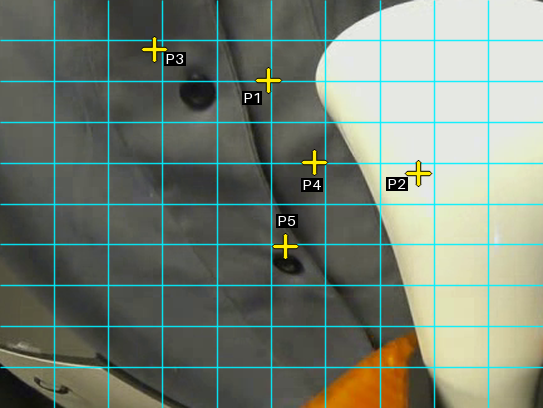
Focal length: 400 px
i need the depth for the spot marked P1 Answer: 153 mm
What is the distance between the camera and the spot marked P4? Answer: 167 mm
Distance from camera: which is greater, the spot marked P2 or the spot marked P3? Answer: The spot marked P3
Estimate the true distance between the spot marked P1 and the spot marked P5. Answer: 87 mm
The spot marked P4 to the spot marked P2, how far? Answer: 65 mm
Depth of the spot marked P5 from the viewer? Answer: 194 mm
